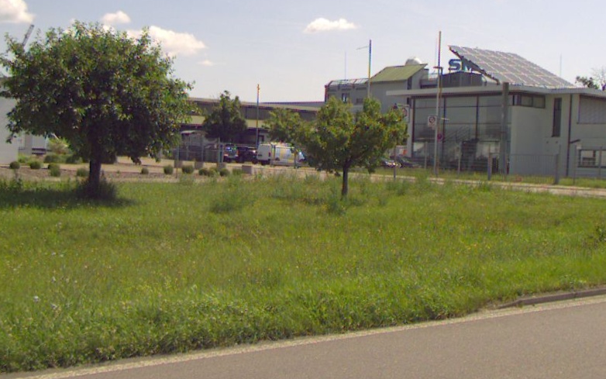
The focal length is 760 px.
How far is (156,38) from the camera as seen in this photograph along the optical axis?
18416 mm

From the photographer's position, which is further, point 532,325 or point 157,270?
point 157,270

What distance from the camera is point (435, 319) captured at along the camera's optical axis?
7.64 meters

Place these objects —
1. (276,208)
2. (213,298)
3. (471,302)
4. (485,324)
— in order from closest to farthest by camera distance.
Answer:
1. (213,298)
2. (485,324)
3. (471,302)
4. (276,208)

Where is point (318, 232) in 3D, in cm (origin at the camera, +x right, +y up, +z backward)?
(30, -89, -1653)

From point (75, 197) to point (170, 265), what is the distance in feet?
19.8

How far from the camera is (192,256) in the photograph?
12.3 meters

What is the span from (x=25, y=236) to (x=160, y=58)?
745cm

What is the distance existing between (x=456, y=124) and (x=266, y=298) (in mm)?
65069

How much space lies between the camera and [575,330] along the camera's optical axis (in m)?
7.36

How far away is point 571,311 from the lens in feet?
26.7

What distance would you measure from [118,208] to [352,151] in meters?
8.70

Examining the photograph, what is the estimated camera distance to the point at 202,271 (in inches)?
432

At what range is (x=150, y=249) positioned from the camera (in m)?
12.9

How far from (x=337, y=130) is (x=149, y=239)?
8552 mm

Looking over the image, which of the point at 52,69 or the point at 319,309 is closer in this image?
the point at 319,309

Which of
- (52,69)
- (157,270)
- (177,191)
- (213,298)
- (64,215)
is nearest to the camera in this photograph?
(213,298)

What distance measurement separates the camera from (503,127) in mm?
54913

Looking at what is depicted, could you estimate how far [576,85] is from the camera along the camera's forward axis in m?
61.1

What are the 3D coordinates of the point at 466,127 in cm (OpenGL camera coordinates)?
(1440, 534, -6984)

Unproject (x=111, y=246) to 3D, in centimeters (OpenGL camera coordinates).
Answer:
(-342, -97, -1334)

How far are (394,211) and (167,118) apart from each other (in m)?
6.11

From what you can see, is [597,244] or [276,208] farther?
[276,208]
